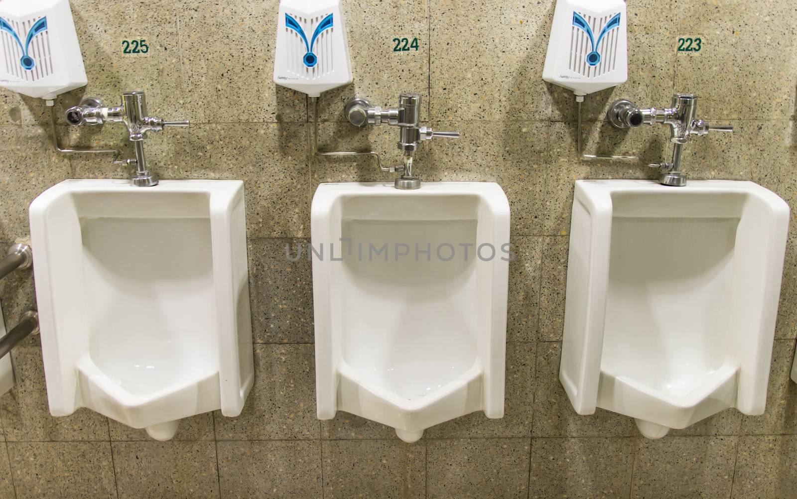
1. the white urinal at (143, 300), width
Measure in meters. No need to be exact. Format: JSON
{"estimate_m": 0.4}
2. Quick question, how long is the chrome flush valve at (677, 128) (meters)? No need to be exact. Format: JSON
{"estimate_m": 0.2}
